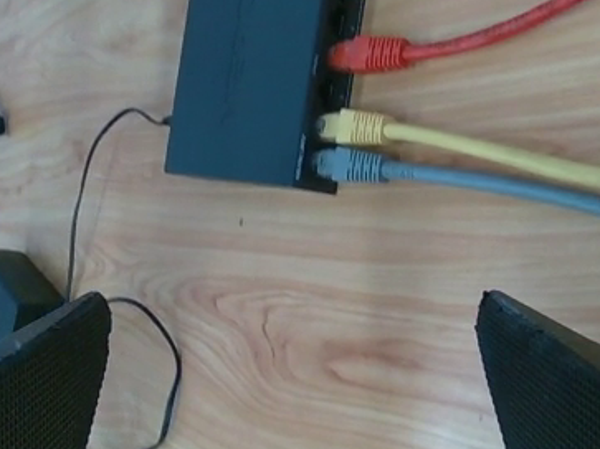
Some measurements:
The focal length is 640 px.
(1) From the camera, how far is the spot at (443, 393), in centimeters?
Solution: I'd say 22.5 cm.
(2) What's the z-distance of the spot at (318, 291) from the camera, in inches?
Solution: 10.8 in from the camera.
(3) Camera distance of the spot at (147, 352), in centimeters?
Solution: The camera is 37.1 cm from the spot at (147, 352).
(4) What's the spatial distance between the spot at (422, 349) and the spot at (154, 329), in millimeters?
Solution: roughly 187 mm
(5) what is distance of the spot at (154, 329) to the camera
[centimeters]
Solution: Depth: 36.9 cm.
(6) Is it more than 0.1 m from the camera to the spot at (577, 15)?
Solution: yes
